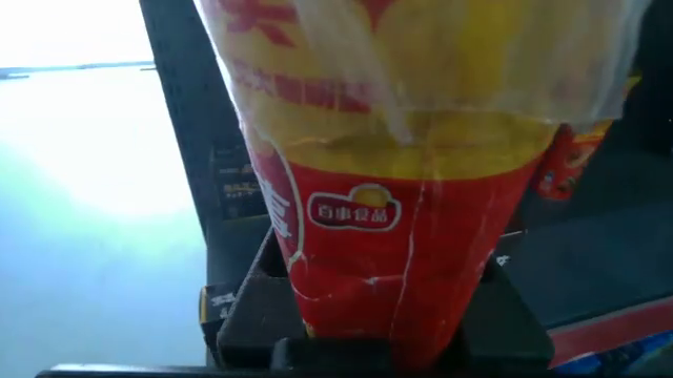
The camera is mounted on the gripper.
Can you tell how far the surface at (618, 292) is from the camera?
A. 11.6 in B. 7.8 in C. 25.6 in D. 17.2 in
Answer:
D
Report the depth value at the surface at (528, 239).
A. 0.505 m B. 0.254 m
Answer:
A
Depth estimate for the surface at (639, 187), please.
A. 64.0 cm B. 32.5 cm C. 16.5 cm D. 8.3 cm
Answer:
A
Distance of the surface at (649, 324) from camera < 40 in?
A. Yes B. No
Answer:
A
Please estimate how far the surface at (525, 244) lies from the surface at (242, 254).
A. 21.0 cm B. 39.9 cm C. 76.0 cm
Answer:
B
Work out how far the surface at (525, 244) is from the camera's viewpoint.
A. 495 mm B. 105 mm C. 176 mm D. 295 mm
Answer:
A
